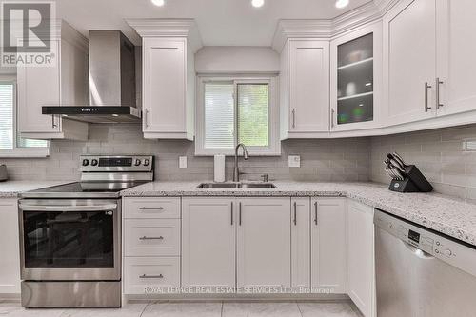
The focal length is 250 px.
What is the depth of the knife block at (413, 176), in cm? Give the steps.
Edge pixels: (388, 188), (433, 187)
Actual size ≈ 31.4 cm
Size in the image = √((433 - 388)² + (188 - 187)²) = 45 px
Depth = focal length × actual size / size in the image = 250 × 31.4 / 45 = 174.4 cm
